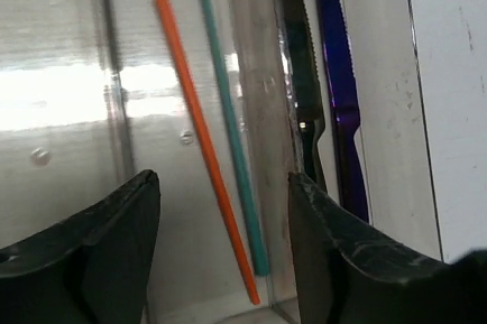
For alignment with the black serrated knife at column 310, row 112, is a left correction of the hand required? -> No.
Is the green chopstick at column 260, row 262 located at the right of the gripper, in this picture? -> Yes.
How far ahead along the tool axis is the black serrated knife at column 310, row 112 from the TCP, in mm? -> Approx. 103 millimeters.
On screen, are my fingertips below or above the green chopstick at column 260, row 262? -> Above.
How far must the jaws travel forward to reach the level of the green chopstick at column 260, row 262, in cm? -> Approx. 2.6 centimeters.
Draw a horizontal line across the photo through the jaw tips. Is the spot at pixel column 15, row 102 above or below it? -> Above.
